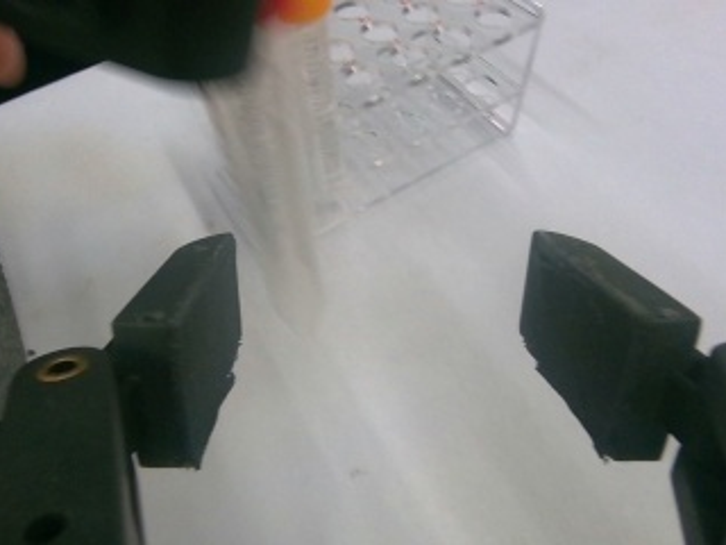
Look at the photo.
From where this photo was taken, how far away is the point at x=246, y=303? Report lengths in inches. Roughly 9.3 in
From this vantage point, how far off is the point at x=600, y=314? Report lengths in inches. Roughly 3.1 in
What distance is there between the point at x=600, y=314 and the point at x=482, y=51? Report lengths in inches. Roughly 7.0 in
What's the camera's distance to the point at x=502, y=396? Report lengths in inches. Roughly 8.0 in
